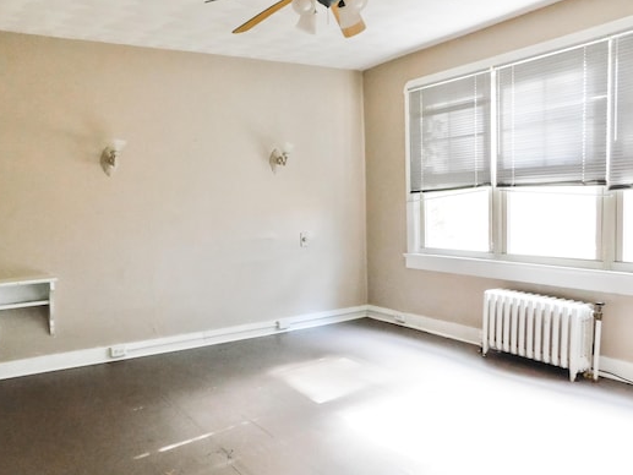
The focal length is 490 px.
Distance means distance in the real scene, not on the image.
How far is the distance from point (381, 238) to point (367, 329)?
1.09 metres

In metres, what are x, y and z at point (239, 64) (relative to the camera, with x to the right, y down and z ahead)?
(-0.77, -1.73, 4.92)

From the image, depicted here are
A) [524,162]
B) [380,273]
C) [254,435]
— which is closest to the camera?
[254,435]

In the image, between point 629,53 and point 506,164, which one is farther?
point 506,164

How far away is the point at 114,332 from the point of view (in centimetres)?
435

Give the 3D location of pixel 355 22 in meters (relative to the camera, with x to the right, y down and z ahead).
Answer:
(0.23, -1.28, 2.98)

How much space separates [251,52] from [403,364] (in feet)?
10.6

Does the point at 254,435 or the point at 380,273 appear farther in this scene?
the point at 380,273

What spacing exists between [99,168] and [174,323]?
5.18 ft

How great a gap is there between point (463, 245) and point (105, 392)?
3.43m

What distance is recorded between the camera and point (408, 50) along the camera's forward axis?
5013 millimetres

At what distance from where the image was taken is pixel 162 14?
12.1ft

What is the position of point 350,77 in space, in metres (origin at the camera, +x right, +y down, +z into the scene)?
(0.39, -1.83, 5.70)

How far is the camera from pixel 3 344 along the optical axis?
390 cm

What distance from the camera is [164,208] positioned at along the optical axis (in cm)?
456

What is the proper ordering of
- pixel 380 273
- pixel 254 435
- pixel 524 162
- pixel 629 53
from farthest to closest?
pixel 380 273 → pixel 524 162 → pixel 629 53 → pixel 254 435

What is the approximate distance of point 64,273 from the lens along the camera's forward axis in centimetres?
412

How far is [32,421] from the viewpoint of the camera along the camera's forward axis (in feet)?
10.2

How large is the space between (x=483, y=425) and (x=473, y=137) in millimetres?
2637

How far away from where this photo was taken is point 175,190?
4.61 m

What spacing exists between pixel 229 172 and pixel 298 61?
4.58 ft

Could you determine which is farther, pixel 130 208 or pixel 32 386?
pixel 130 208

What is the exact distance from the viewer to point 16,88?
3929 mm
